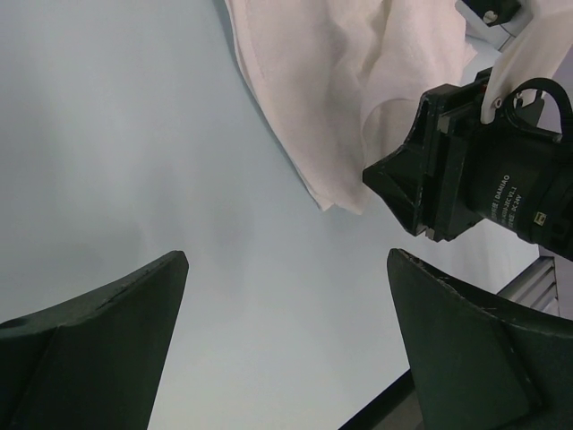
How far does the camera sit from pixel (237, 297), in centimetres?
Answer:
24.3 centimetres.
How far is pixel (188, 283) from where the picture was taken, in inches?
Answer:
8.7 inches.
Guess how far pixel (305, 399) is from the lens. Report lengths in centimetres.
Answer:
27.9 centimetres.
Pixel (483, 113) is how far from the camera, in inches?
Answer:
7.7 inches.
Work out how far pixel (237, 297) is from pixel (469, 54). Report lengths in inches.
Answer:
16.5 inches.
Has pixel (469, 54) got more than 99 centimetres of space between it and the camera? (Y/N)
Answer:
N.
